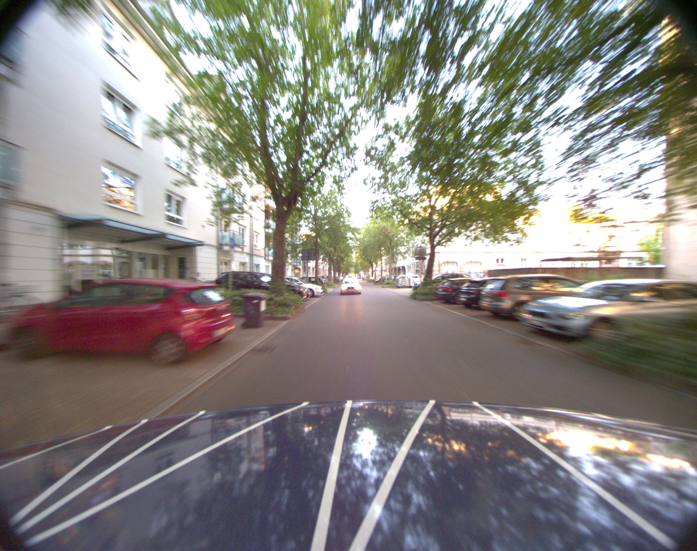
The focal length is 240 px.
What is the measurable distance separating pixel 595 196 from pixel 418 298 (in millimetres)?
9439

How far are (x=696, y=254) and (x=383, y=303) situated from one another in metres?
17.8

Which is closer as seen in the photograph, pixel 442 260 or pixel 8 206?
pixel 8 206

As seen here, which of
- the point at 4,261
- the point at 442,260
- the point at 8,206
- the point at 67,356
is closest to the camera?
the point at 67,356

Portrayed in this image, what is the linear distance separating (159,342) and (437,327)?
730cm

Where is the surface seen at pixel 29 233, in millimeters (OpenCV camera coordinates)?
(-8836, -1226, 6763)

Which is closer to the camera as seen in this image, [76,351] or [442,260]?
[76,351]

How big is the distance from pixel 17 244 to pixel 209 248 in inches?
350

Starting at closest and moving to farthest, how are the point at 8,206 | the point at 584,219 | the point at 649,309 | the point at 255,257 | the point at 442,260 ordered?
1. the point at 649,309
2. the point at 8,206
3. the point at 584,219
4. the point at 255,257
5. the point at 442,260

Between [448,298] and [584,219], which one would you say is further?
[448,298]

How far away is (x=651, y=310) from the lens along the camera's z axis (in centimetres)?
537

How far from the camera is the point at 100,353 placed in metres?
4.15

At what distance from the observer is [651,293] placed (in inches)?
219

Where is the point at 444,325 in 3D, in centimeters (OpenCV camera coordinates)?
(321, 161, 827)

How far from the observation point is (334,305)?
14000 millimetres

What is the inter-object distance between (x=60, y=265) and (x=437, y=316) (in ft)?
42.8

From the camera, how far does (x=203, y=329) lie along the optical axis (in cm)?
459

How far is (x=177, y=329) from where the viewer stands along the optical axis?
424 centimetres

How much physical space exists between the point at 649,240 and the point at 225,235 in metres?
46.8

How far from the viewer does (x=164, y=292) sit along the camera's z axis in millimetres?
4522

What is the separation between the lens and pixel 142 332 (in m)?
4.17

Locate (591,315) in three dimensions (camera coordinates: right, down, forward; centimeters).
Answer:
(534, 82, 540)

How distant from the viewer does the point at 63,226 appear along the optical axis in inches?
304
